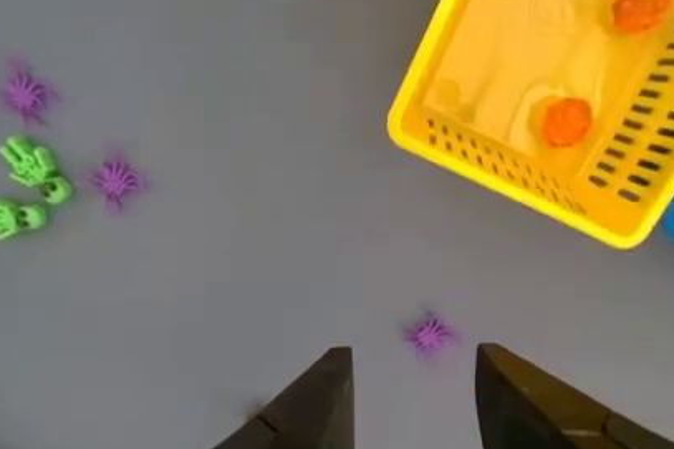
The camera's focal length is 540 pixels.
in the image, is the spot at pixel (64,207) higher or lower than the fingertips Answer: higher
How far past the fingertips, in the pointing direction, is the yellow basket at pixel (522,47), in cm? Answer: 16.4 cm
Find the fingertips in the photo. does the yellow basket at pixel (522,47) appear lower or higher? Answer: higher
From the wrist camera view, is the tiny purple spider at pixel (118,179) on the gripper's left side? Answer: yes
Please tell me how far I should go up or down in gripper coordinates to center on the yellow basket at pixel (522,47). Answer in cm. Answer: 7.3 cm up
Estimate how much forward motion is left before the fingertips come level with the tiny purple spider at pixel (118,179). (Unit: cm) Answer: 16.6 cm
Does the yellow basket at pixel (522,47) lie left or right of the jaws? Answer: right
